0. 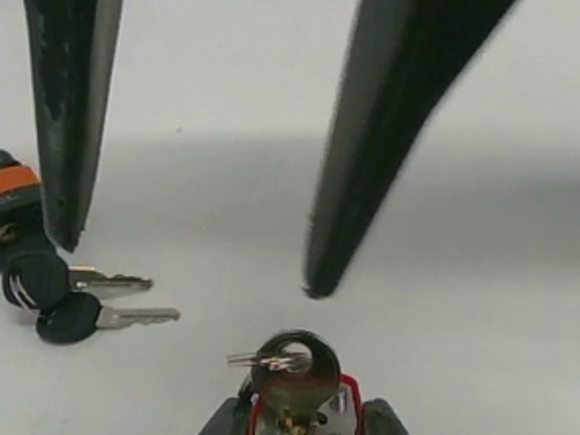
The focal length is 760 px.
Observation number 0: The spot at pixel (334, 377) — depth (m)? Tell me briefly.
The spot at pixel (334, 377) sits 0.124 meters from the camera.
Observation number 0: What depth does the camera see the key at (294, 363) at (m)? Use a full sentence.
The key at (294, 363) appears at a camera distance of 0.124 meters.
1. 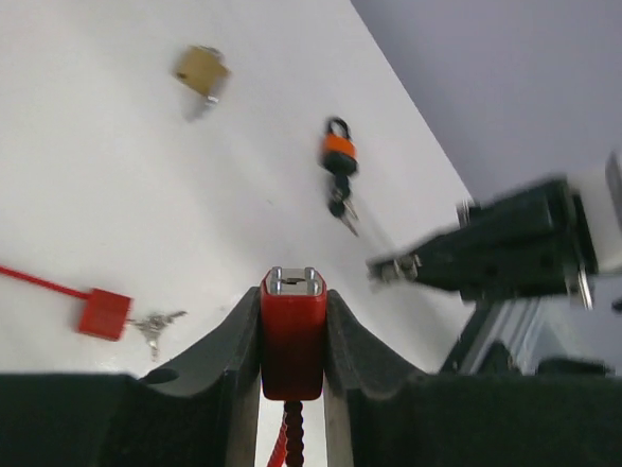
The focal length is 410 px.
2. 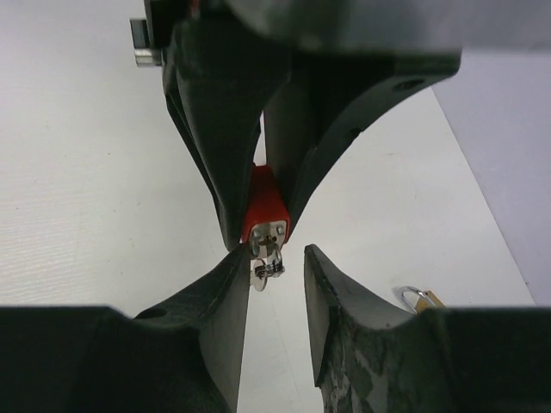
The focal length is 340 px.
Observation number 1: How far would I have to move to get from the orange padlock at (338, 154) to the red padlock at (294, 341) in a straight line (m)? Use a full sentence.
The straight-line distance between the orange padlock at (338, 154) and the red padlock at (294, 341) is 0.409 meters.
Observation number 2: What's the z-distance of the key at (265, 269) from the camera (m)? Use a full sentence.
Seen from the camera, the key at (265, 269) lies at a depth of 0.149 meters.
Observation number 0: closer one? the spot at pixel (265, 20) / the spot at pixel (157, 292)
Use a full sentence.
Of the spot at pixel (265, 20) and the spot at pixel (157, 292), nearest the camera position is the spot at pixel (157, 292).
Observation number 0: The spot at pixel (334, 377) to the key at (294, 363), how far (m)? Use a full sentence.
The straight-line distance between the spot at pixel (334, 377) and the key at (294, 363) is 0.007 meters.
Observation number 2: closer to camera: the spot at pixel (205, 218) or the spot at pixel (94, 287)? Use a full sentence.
Measured from the camera, the closer of the spot at pixel (205, 218) and the spot at pixel (94, 287) is the spot at pixel (94, 287).
